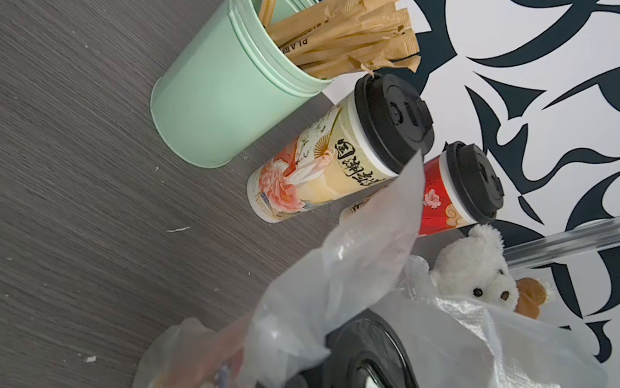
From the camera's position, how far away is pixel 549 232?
2.814ft

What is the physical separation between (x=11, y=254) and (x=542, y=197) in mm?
846

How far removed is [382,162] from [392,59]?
0.073 metres

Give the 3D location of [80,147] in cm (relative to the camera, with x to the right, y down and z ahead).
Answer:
(-18.3, -3.5, 28.6)

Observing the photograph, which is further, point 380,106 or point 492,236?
point 492,236

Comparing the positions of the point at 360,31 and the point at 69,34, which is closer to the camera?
the point at 360,31

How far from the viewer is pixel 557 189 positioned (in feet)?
2.508

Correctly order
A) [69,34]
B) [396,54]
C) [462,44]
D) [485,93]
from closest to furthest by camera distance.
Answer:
[396,54], [69,34], [462,44], [485,93]

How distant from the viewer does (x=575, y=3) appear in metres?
0.520

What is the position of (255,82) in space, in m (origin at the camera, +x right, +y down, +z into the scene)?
(-0.041, -0.078, 0.281)

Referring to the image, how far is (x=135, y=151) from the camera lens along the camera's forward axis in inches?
12.72

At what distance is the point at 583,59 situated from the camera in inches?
22.63

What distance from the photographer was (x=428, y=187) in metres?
0.415

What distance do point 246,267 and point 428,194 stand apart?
20.3 centimetres

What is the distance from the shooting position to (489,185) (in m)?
0.418

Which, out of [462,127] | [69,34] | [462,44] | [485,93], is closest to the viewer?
[69,34]

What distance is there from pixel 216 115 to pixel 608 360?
80.0cm

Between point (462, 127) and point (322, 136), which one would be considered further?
point (462, 127)

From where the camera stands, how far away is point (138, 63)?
0.357 m

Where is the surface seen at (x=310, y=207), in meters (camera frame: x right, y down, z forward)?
(-0.001, 0.012, 0.376)

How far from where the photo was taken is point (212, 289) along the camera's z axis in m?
0.338

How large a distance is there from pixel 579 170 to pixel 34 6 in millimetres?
831

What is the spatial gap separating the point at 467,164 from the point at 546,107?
0.326 metres
